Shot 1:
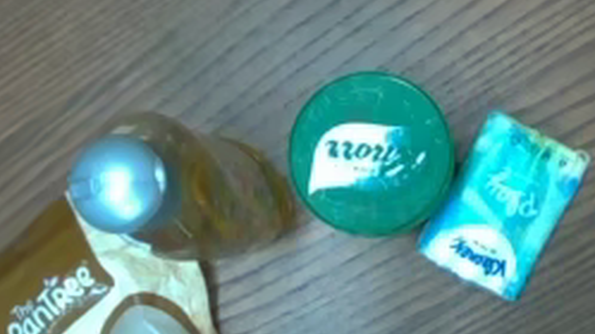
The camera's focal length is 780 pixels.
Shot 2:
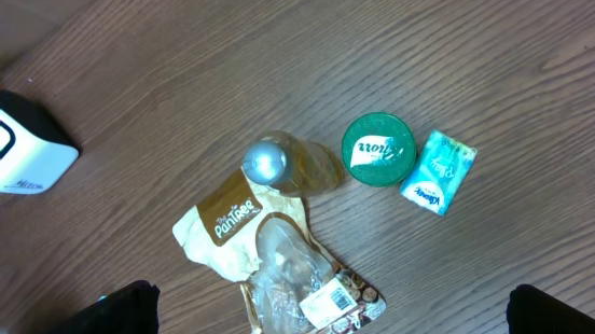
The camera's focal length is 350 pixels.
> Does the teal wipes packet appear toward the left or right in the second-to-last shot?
right
